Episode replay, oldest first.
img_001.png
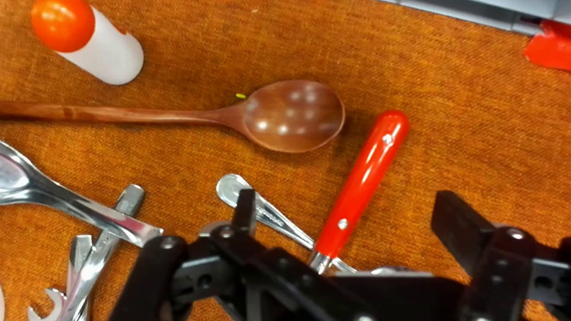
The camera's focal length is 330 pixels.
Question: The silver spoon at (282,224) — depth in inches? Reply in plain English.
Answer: Measured from the camera, the silver spoon at (282,224) is 7.3 inches away.

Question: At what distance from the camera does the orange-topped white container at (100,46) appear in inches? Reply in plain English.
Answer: The camera sees the orange-topped white container at (100,46) at a depth of 6.5 inches.

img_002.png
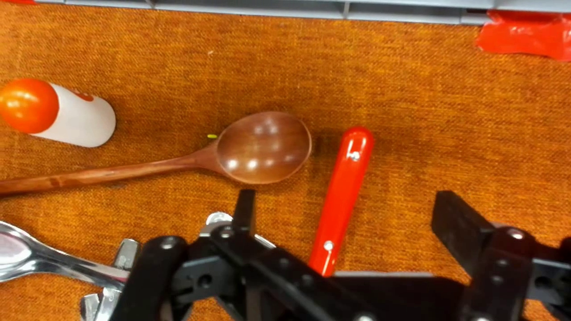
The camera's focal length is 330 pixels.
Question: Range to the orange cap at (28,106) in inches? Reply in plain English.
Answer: The depth of the orange cap at (28,106) is 6.2 inches.

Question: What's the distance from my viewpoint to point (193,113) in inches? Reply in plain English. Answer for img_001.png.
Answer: From the lens, point (193,113) is about 7.5 inches away.

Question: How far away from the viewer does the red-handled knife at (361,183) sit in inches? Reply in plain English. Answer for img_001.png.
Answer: From the lens, the red-handled knife at (361,183) is about 6.6 inches away.

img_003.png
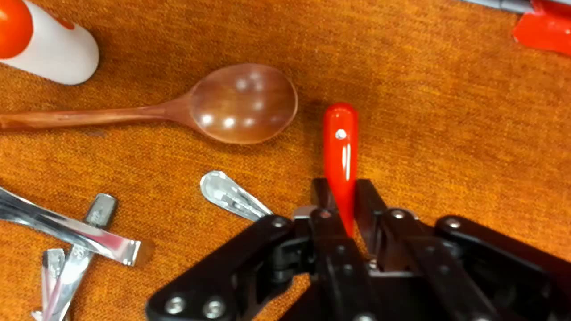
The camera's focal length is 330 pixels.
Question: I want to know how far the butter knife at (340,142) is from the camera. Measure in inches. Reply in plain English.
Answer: The butter knife at (340,142) is at a depth of 6.3 inches.

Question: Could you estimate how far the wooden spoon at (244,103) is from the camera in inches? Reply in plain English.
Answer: From where the picture was taken, the wooden spoon at (244,103) is about 6.3 inches away.

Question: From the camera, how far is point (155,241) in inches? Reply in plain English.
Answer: The range from the camera to point (155,241) is 7.2 inches.

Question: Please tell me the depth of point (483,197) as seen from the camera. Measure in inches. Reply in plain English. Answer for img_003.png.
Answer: The camera's distance to point (483,197) comes out to 7.0 inches.

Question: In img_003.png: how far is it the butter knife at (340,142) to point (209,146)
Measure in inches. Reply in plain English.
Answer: The distance of the butter knife at (340,142) from point (209,146) is about 2.8 inches.

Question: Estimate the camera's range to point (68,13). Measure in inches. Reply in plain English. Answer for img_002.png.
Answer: From the lens, point (68,13) is about 8.8 inches away.

